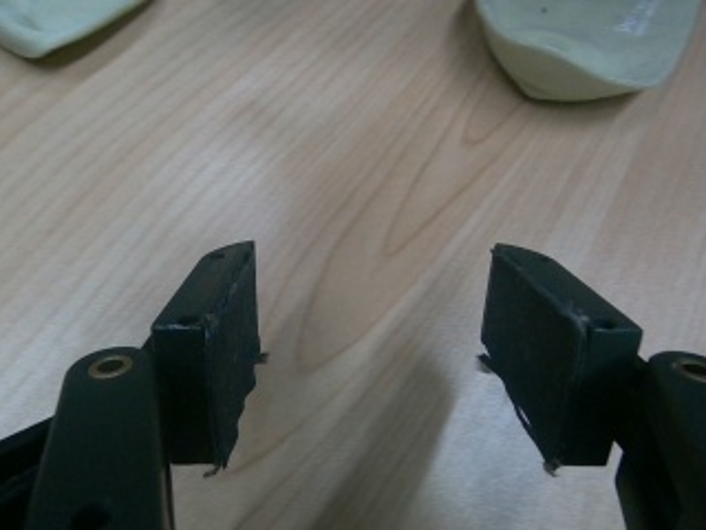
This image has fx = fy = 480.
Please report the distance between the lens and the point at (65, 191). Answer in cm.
12.8 centimetres.
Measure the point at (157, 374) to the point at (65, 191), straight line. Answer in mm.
86 millimetres.
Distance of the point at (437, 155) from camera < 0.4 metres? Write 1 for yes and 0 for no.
1
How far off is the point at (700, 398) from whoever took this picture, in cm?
6.2 centimetres.
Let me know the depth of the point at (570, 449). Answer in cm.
7.5 centimetres.
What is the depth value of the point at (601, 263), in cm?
14.1 centimetres.
